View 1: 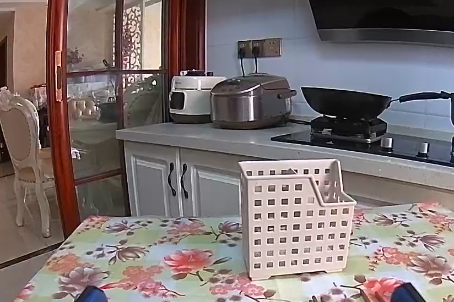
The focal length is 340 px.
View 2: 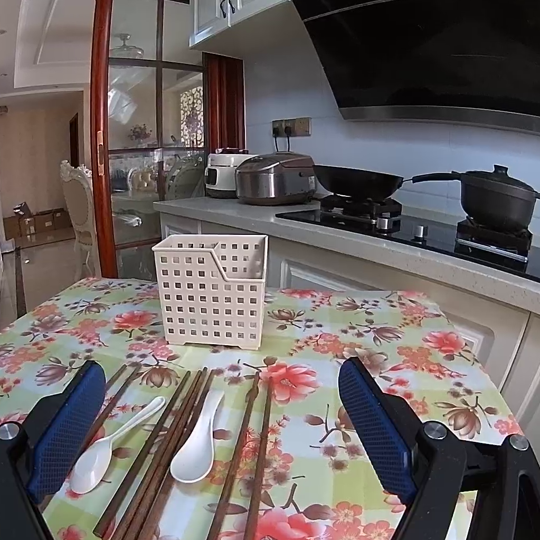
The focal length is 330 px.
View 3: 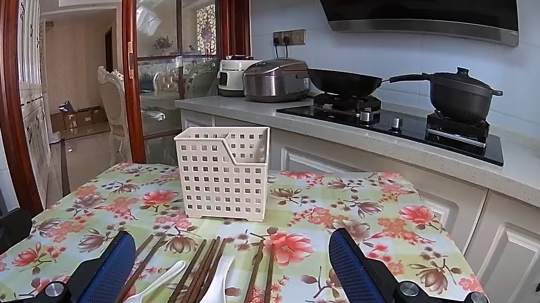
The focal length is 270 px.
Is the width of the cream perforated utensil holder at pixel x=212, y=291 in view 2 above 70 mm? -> yes
